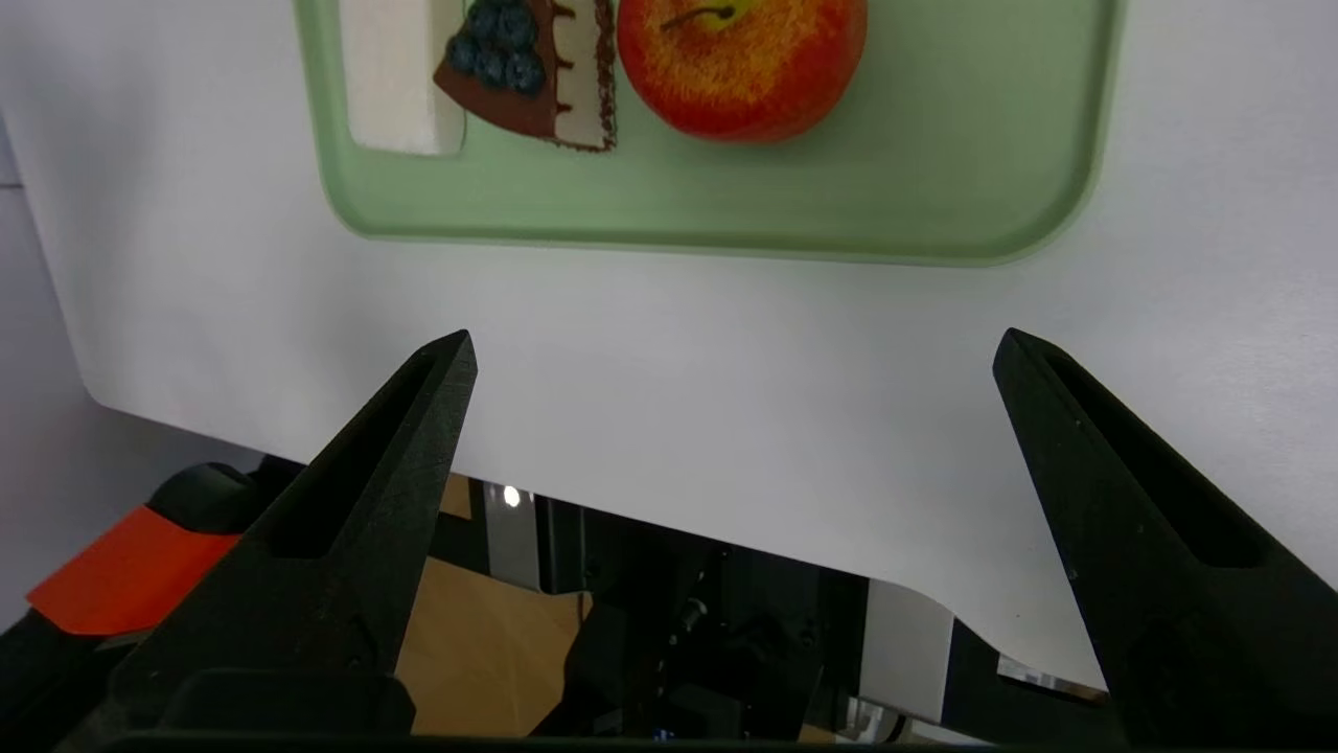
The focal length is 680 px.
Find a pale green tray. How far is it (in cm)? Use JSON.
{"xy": [941, 176], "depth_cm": 24.5}
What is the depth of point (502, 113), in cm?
27.6
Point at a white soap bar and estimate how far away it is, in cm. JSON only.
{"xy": [406, 118], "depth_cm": 32.5}
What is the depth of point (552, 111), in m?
0.265
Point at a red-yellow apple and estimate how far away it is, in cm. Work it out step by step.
Location: (740, 66)
Opposite edges: (626, 71), (854, 71)
Size in the image = 854 - 626 = 228 px
Actual size ≈ 7.3 cm
Distance = focal length · actual size / size in the image = 680 · 7.3 / 228 = 21.8 cm
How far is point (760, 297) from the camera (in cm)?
29.1
